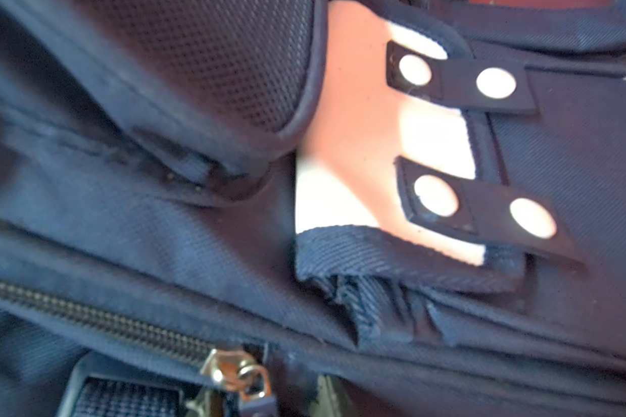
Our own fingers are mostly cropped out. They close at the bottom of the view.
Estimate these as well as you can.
The zip at (230, 366) is located 0.019 m from the end effector's fingertips.
Centering the claw on the navy-blue fabric backpack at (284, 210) means moving it 0.005 m right and 0.039 m up.
The approach-axis offset between the TCP and the navy-blue fabric backpack is 0.029 m.
